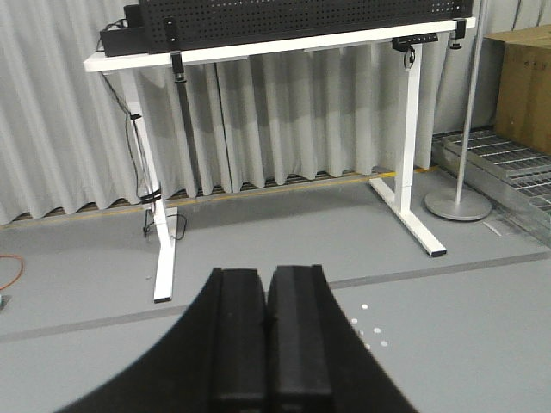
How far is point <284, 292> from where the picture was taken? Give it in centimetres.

10.6 cm

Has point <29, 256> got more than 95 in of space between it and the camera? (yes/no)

No

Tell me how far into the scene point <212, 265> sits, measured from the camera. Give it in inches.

65.4 in

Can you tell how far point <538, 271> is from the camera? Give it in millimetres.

1469 mm

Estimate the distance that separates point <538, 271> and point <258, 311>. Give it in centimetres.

167.6 cm

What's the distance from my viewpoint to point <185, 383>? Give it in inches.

2.9 in

